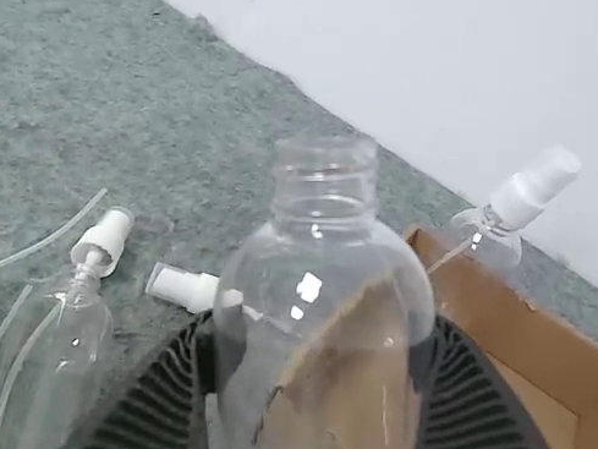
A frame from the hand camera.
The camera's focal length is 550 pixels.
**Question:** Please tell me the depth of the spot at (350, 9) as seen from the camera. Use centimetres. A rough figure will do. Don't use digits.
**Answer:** forty-six centimetres

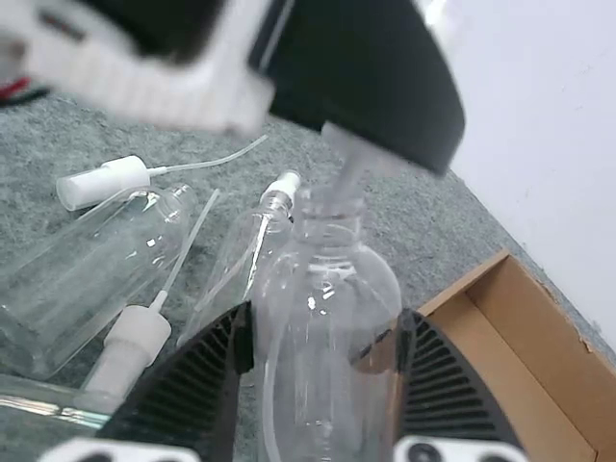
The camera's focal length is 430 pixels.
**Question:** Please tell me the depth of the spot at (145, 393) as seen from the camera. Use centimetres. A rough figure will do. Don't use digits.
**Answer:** nine centimetres

